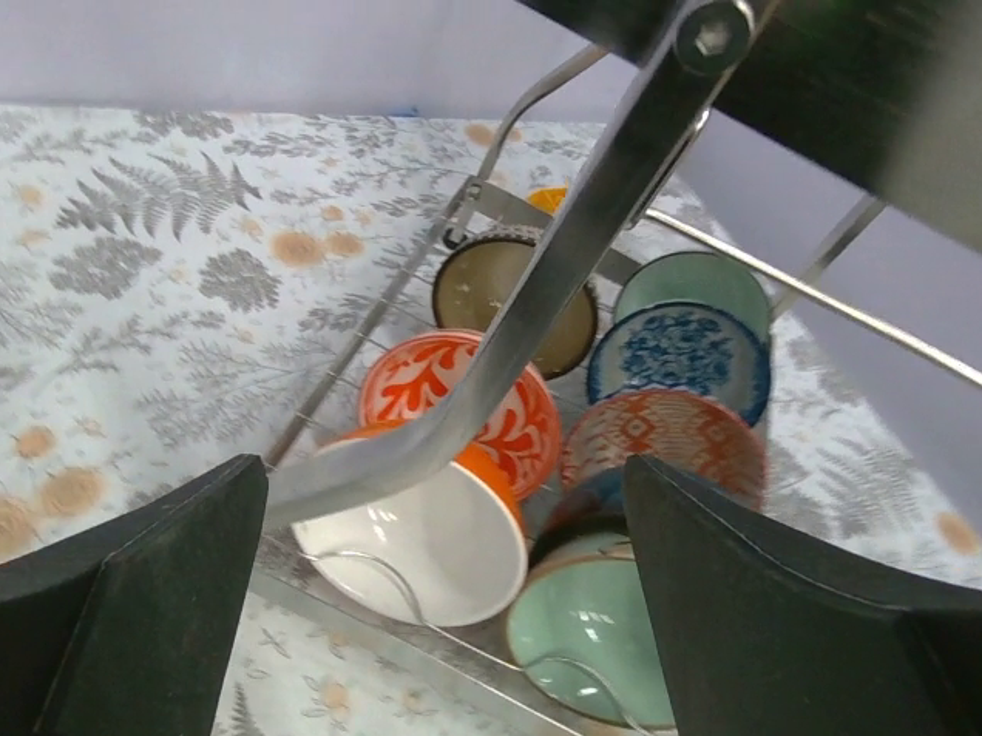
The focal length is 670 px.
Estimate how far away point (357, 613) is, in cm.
37.8
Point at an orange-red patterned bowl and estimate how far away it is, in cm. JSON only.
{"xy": [419, 371], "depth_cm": 38.3}
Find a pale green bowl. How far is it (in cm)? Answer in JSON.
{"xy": [687, 276], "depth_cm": 47.1}
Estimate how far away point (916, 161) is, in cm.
10.0
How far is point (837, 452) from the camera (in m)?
0.597
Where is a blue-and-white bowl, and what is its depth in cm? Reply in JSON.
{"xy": [678, 346], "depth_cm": 46.6}
